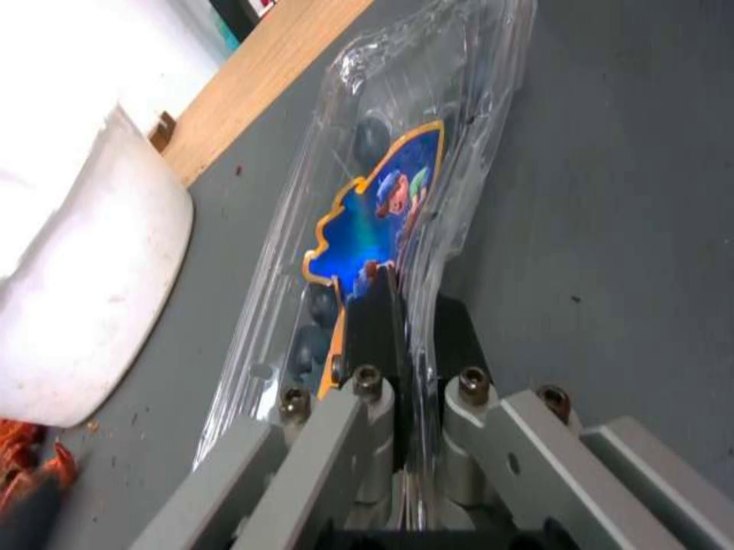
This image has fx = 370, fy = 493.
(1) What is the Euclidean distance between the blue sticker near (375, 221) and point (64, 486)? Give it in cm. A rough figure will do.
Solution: Approx. 27 cm
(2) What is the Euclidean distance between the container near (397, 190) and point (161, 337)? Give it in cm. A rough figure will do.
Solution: Approx. 21 cm
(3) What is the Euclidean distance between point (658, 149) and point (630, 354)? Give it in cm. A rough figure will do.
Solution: Approx. 5 cm
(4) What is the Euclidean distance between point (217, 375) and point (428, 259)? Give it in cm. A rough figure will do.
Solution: Approx. 14 cm
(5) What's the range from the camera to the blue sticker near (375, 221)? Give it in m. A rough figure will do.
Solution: Approx. 0.16 m
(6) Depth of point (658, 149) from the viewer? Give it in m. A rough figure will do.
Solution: Approx. 0.11 m
